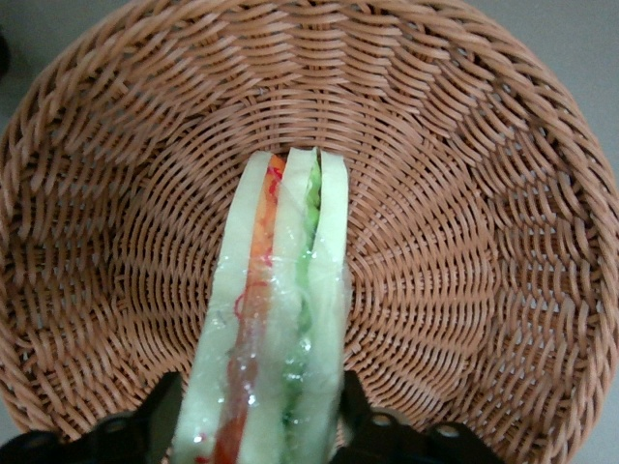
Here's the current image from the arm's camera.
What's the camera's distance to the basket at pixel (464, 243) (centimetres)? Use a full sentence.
The basket at pixel (464, 243) has a depth from the camera of 20.1 cm.
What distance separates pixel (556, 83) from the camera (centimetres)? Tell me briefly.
The distance between the lens and pixel (556, 83) is 14.9 cm.
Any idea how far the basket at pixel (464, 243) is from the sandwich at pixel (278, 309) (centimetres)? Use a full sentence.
Measured point to point, the basket at pixel (464, 243) and the sandwich at pixel (278, 309) are 11.5 cm apart.
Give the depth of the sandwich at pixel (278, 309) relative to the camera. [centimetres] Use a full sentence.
Relative to the camera, the sandwich at pixel (278, 309) sits at a depth of 14.1 cm.
